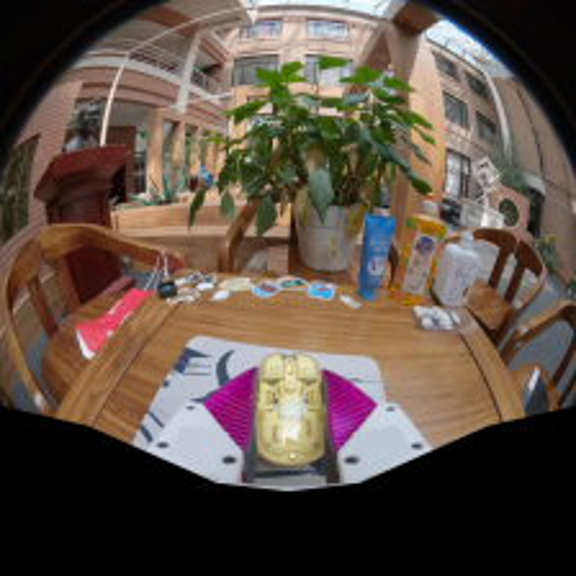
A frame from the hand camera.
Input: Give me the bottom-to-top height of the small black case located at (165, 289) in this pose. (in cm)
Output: 1.6 centimetres.
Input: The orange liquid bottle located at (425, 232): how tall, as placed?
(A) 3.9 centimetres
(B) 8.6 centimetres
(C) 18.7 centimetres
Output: (C) 18.7 centimetres
